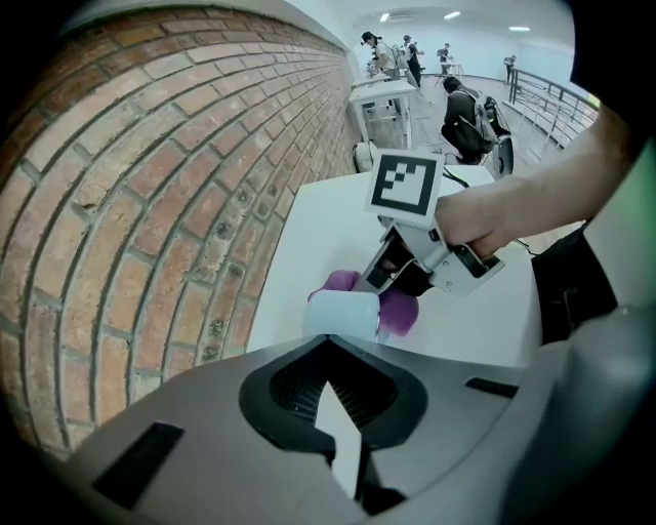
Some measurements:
(1) I'd like to know the distance between the spot at <214, 321> and the spot at <287, 309>.
A. 83.7 cm
B. 27.4 cm
C. 47.9 cm
D. 15.7 cm
Solution: D. 15.7 cm
(2) Which is the more distant of the spot at <308, 323> and the spot at <351, 169>?
A. the spot at <351, 169>
B. the spot at <308, 323>
Solution: A. the spot at <351, 169>
(3) Kindly provide the distance between the spot at <388, 193> and the spot at <351, 169>.
A. 132.4 cm
B. 60.5 cm
C. 27.7 cm
Solution: A. 132.4 cm
(4) Find the distance between the spot at <287, 309> and the camera.
A. 141.5 cm
B. 34.1 cm
C. 288.2 cm
D. 69.4 cm
Solution: B. 34.1 cm
(5) Work out how far the spot at <221, 174> is from the camera's viewpoint.
A. 11.2 cm
B. 26.6 cm
C. 17.3 cm
D. 7.3 cm
Solution: B. 26.6 cm
(6) how much further back is the spot at <380, 124> compared to the spot at <388, 193>
A. 1553.2 cm
B. 745.4 cm
C. 357.7 cm
D. 171.7 cm
Solution: D. 171.7 cm
(7) How far is the spot at <214, 321> from me, looking through this camera?
A. 44.1 cm
B. 25.8 cm
C. 75.5 cm
Solution: B. 25.8 cm
(8) Give the 3D distance separating the spot at <308, 323> and the spot at <221, 174>.
A. 72.6 cm
B. 16.4 cm
C. 34.5 cm
D. 152.7 cm
Solution: C. 34.5 cm
